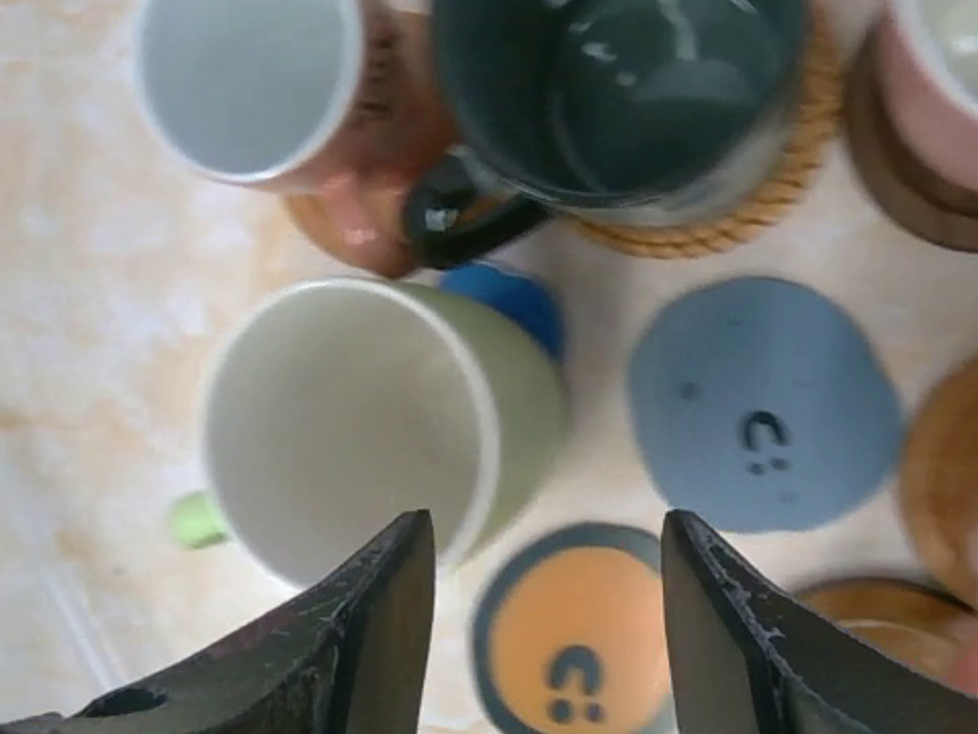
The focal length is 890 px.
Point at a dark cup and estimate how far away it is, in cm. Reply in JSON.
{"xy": [616, 15], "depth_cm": 28.0}
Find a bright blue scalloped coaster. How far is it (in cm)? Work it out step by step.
Pixel: (766, 407)
Opposite edges: (702, 292), (819, 526)
Span in pixels = √((819 − 702)² + (526 − 292)²) = 262 px
Actual span ≈ 8.6 cm
Depth = focal length × actual span ÷ span in pixels = 890 × 8.6 ÷ 262 = 29.2 cm
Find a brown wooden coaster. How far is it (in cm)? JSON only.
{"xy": [952, 215], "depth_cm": 26.7}
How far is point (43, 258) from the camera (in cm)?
36.1
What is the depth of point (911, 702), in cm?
7.2
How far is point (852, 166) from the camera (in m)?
0.278
